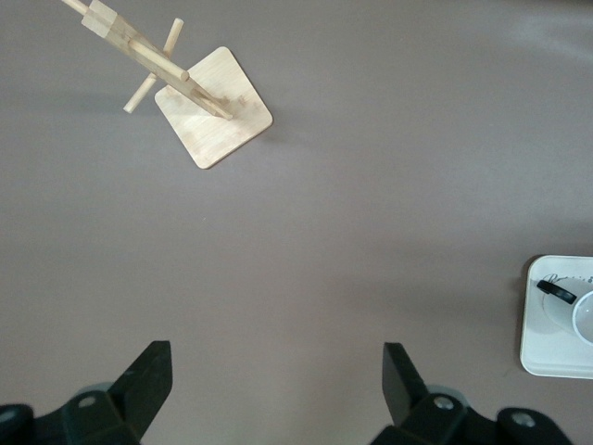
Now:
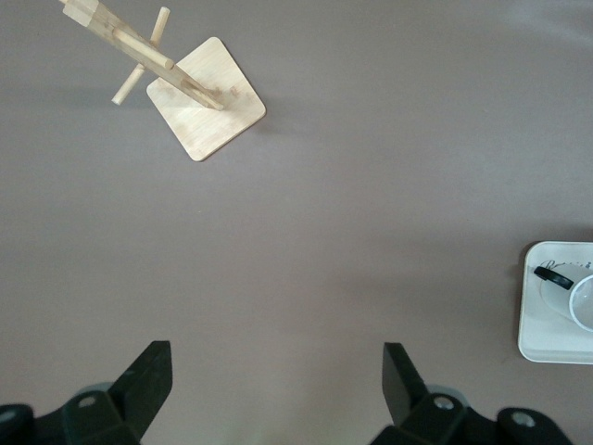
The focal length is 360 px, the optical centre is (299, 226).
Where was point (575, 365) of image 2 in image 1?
[577, 380]
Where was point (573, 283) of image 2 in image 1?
[576, 297]
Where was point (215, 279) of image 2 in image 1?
[218, 286]
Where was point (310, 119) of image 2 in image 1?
[317, 129]
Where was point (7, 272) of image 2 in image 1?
[10, 275]
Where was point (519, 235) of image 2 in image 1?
[522, 249]
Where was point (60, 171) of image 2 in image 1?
[66, 175]
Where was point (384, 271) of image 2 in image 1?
[387, 281]
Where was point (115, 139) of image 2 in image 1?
[122, 145]
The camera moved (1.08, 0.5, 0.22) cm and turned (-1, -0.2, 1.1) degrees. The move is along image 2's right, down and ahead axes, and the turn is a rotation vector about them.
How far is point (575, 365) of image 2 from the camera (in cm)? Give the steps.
In image 1: (577, 380)
Lens distortion: small
Corrected for the turn = (577, 380) rotated by (1, 0.2, -1.1) degrees = (580, 368)
Disparity in x = 580 - 575 = 5 px, too small to triangulate
Depth by eye ≈ 64.1 cm
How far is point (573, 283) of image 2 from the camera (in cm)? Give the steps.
In image 1: (576, 297)
Lens distortion: small
Corrected for the turn = (576, 297) rotated by (1, 0.2, -1.1) degrees = (578, 285)
Disparity in x = 578 - 573 = 5 px, too small to triangulate
Depth by eye ≈ 55.3 cm
